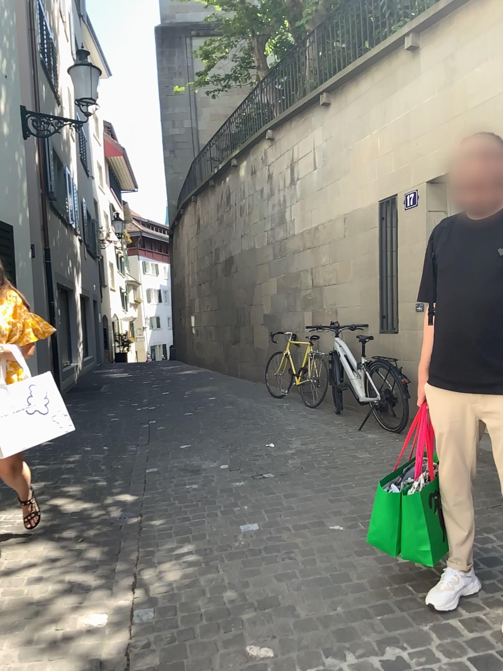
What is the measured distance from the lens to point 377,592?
97.4 inches

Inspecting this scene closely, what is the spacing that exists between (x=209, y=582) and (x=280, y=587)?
0.35 meters

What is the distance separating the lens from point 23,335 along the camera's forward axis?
3119mm

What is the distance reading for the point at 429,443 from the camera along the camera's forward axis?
2.41m

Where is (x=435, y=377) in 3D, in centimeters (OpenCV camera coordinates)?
(72, 17, 223)

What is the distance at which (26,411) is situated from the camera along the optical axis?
2.97 metres

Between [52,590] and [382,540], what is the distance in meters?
1.58

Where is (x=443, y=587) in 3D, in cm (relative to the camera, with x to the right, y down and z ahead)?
(76, 101, 224)

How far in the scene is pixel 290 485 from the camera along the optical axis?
408 cm

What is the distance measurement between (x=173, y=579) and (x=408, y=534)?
1.18m

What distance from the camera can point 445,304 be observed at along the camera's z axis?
6.98 feet

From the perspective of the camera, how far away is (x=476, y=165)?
201 centimetres

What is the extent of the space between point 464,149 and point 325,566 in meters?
1.99

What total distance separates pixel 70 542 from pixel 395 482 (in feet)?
6.46

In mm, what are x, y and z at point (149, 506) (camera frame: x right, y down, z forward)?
(-708, 1182, 3869)

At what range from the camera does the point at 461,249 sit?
212 cm

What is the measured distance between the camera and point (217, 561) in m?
2.93
